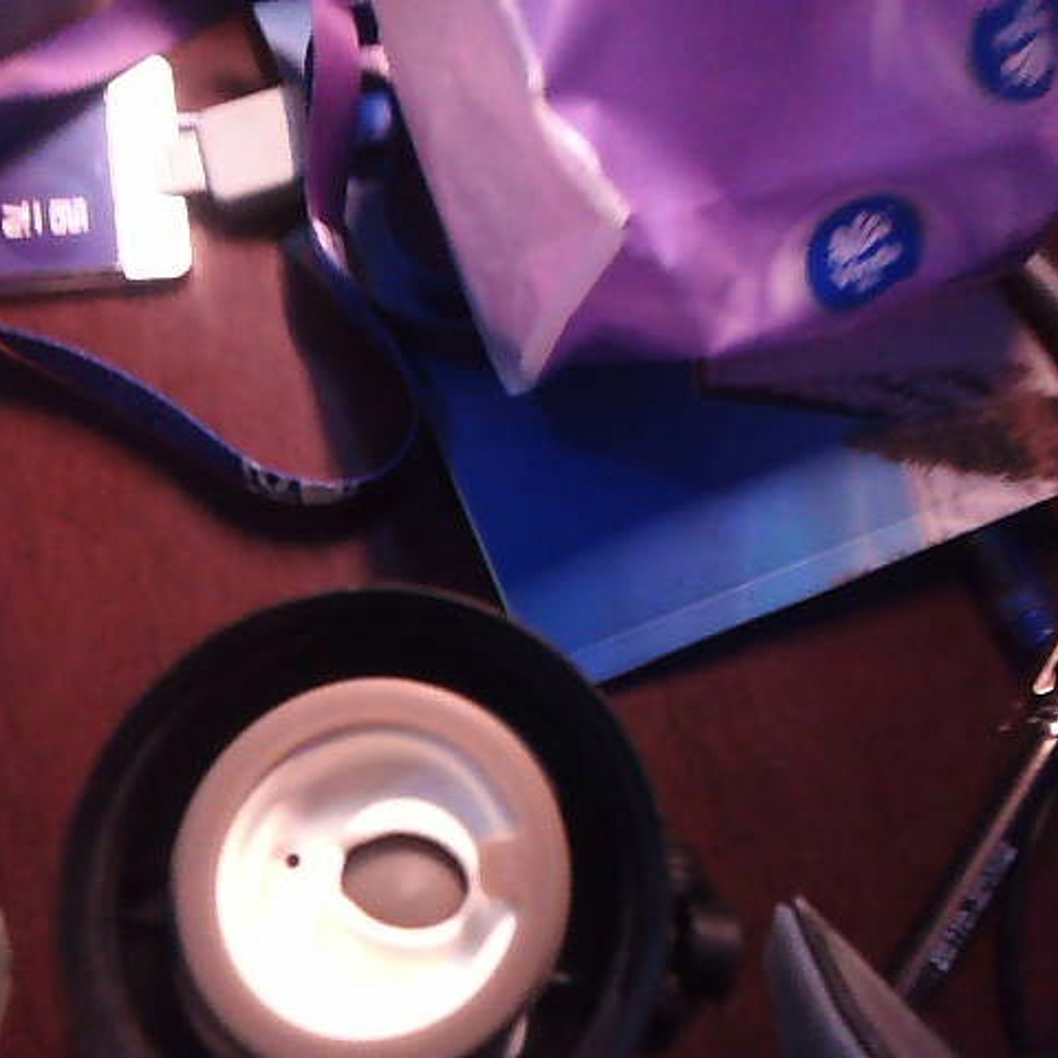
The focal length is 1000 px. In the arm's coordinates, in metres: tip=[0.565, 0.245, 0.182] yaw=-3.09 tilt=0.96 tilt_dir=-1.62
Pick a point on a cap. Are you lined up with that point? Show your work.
Cap: at (373, 862)
Going straight down, the gripper lands at: (387, 918)
Offset right in the image ≈ -0.002 m
Offset up in the image ≈ 0.005 m
Image right, in the arm's axes = (cos(yaw), sin(yaw)) = (cos(-3.09), sin(-3.09)) = (-0.999, -0.052)
Image up, in the arm's axes = (-sin(yaw), cos(yaw)) = (0.052, -0.999)
Move = offset right × image right + offset up × image up = -0.002 × (-0.999, -0.052) + 0.005 × (0.052, -0.999) = (0.002, -0.005) m
Goal = tip + move = (0.565, 0.245) + (0.002, -0.005) = (0.567, 0.240) m
Length of the move = √(0.002² + (-0.005)²) = 0.005 m
Lined up (within 0.02 m)? 0.005 < 0.02, so yes
